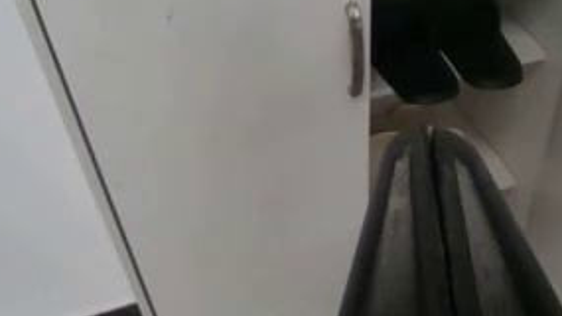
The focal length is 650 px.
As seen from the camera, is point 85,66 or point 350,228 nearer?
point 85,66

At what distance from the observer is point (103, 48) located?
519 mm

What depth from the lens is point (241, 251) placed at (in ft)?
2.37

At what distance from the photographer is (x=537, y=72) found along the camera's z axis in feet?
2.62

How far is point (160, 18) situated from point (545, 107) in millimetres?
521

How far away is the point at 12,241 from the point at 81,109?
1.869ft

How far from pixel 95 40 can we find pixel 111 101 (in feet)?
0.18

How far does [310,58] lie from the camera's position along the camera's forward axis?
0.58 meters

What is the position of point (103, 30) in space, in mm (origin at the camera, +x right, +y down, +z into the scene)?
(-130, -95, 511)

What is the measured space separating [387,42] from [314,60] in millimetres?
223

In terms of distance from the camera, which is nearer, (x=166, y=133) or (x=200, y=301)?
(x=166, y=133)

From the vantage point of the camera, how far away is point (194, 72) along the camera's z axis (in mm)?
557

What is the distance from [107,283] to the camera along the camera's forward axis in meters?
1.15

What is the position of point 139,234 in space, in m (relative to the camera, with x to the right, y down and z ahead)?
(-0.134, 0.074, 0.651)

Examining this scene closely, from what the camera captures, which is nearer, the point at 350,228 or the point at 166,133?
the point at 166,133

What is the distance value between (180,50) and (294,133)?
147 mm

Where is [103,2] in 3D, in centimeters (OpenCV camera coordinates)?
(-12.6, -11.3, 49.8)

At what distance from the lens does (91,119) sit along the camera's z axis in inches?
21.84

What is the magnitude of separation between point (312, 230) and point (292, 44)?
0.25m

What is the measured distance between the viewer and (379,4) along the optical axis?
0.82 metres

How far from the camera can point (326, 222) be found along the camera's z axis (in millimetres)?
737
